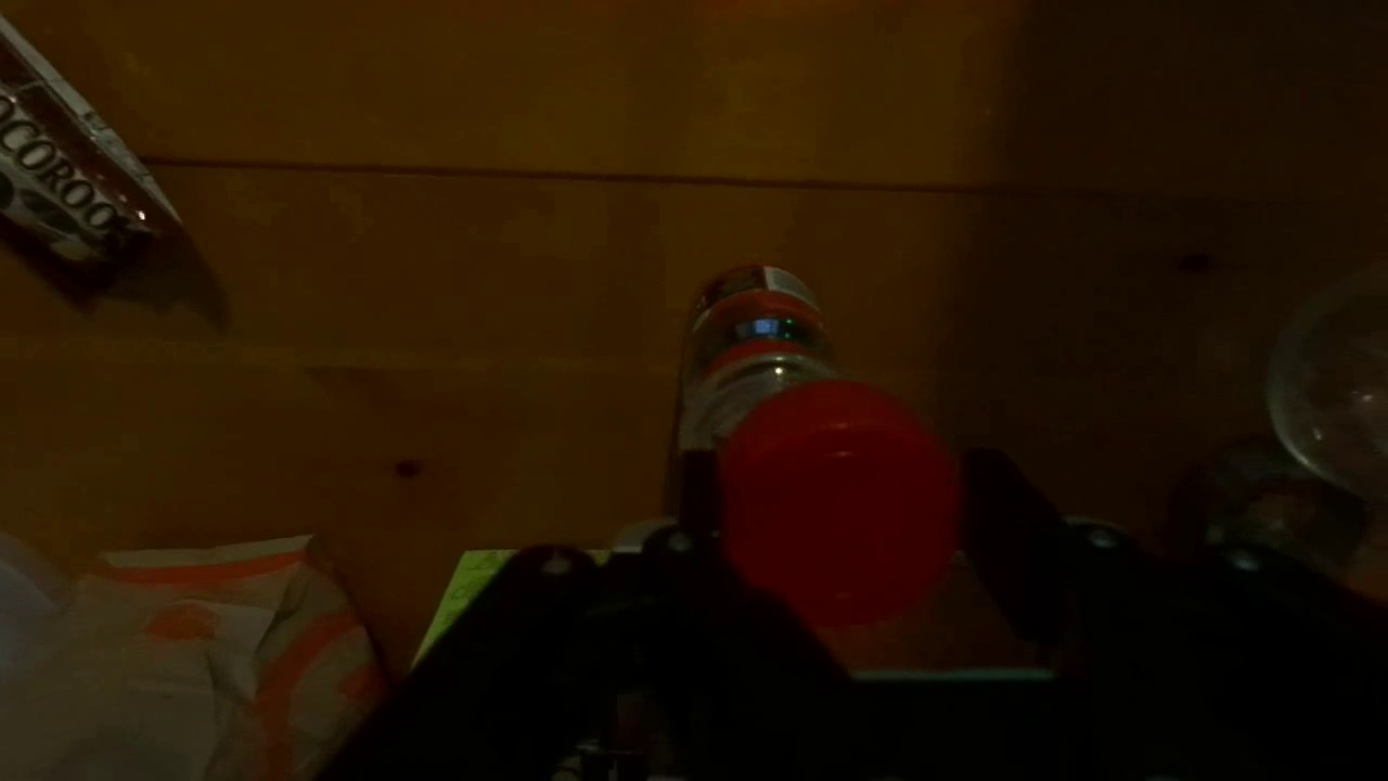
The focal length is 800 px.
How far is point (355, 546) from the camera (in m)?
0.375
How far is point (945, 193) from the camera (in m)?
0.301
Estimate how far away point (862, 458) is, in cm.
16.1
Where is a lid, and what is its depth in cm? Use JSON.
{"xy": [840, 481], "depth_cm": 16.2}
